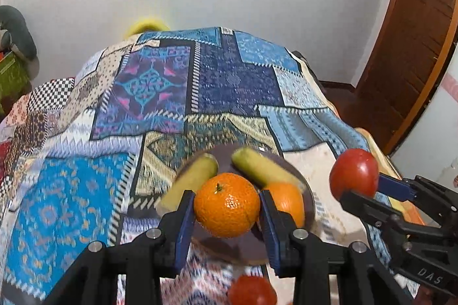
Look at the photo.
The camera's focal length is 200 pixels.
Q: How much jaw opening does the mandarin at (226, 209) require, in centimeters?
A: 3.5 centimeters
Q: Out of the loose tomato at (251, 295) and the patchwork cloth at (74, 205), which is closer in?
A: the loose tomato
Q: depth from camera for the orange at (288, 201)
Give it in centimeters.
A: 20.2 centimeters
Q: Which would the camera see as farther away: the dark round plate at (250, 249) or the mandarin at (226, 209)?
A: the dark round plate
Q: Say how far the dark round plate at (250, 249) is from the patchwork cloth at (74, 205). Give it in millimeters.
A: 247 millimeters
